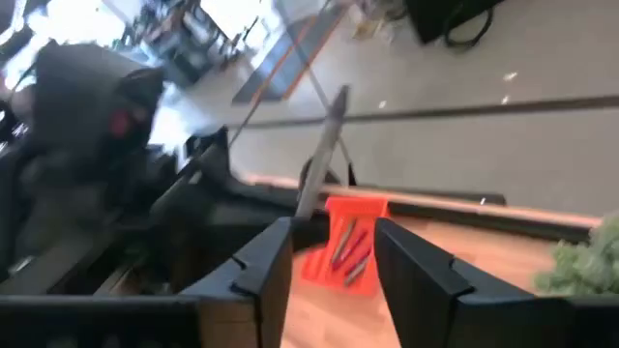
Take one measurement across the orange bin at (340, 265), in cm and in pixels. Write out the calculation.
True size ≈ 15.0 cm
Edge pixels: (338, 289), (351, 198)
Size in pixels = √((351 - 338)² + (289 - 198)²) = 92 px
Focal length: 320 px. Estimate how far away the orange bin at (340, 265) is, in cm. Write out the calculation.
Depth = focal length × true size / size in pixels = 320 × 15.0 / 92 = 52.2 cm
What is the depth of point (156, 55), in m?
4.209
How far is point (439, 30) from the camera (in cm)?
209.6
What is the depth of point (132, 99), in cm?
14.9
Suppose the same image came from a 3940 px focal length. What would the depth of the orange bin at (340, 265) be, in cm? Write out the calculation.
Depth = focal length × true size / size in pixels = 3940 × 15.0 / 92 = 642.4 cm
